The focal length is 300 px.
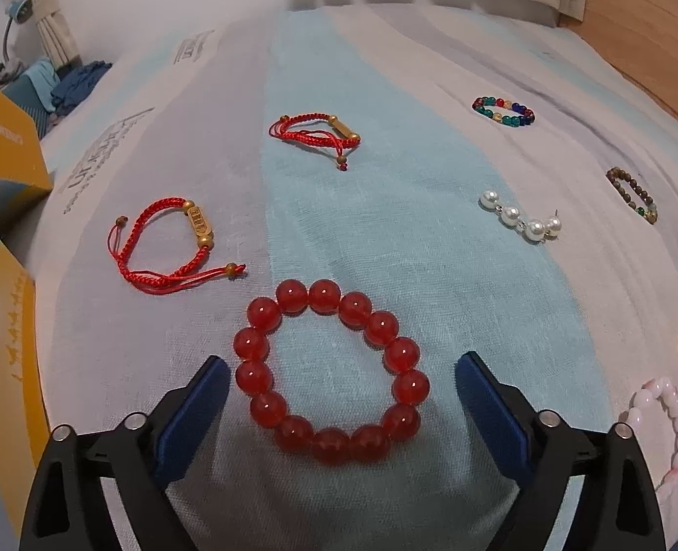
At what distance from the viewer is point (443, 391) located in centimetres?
10.2

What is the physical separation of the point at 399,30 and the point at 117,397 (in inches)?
30.97

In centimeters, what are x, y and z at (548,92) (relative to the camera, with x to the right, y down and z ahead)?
(30.8, -27.2, 30.2)

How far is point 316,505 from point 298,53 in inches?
22.16

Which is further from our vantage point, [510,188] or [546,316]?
[510,188]

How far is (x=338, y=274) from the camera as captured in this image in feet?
0.433

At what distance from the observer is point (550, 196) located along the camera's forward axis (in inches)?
6.21

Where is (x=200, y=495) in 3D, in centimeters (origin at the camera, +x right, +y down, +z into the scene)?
(-5.2, 8.1, 8.1)

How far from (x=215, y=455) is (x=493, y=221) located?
0.559 ft

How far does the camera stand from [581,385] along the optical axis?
9.3 centimetres

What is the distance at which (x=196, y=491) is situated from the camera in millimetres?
82

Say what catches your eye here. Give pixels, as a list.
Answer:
- red bead bracelet [330, 375]

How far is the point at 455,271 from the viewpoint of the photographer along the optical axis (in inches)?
5.09

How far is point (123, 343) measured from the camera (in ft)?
0.379

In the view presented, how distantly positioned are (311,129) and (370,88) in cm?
11.8

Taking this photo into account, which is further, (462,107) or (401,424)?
(462,107)

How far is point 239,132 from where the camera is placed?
0.223 meters

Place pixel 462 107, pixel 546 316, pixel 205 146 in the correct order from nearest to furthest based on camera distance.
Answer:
pixel 546 316
pixel 205 146
pixel 462 107
